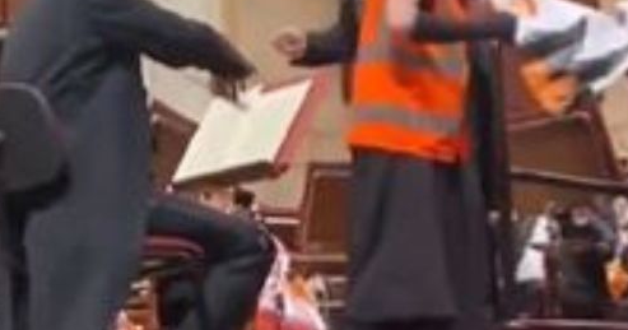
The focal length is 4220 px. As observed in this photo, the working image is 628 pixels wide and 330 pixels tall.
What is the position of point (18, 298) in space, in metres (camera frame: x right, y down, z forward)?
(-0.46, 0.21, 6.53)

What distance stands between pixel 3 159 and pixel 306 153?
3.16 feet

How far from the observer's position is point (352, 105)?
7312 millimetres

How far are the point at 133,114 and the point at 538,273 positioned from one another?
1.55 metres

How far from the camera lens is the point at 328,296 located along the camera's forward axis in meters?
7.71

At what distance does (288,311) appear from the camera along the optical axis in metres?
7.82

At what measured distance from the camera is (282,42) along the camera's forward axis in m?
7.52

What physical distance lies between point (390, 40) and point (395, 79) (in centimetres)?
7

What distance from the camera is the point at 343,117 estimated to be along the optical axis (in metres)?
7.34

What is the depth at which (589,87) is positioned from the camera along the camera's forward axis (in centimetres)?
833

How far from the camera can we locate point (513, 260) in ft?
24.8

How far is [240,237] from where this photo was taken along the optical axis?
6.99 metres

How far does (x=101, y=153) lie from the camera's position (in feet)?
22.1

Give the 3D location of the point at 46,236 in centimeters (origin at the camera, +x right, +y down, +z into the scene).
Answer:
(-42, 11, 658)

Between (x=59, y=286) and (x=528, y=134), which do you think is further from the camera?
(x=528, y=134)

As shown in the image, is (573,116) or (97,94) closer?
(97,94)

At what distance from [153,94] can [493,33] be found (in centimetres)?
67

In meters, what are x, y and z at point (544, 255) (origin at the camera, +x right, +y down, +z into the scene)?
(0.45, 0.17, 8.16)

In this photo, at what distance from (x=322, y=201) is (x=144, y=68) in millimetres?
436

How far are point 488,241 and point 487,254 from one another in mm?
44
